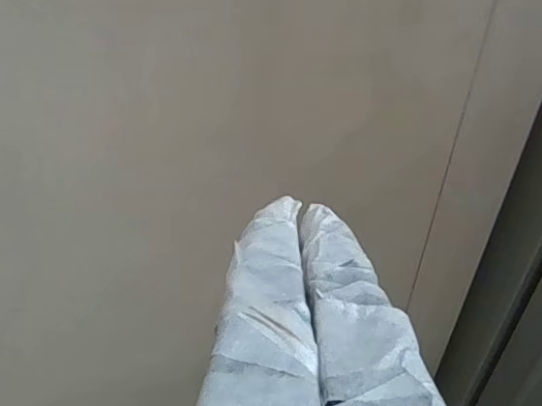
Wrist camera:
Input: nearer the camera? the surface at (144, 325) or the surface at (432, 242)
A: the surface at (144, 325)
B: the surface at (432, 242)
Output: A
Input: Length of the straight line joining the surface at (146, 397) and the surface at (76, 152)?
A: 0.489 m
B: 0.136 m
C: 0.929 m
D: 0.258 m
Output: D
Input: how far is it the surface at (219, 60) to the surface at (402, 38)
A: 0.212 m
B: 0.114 m
C: 0.394 m
D: 0.061 m
Output: B
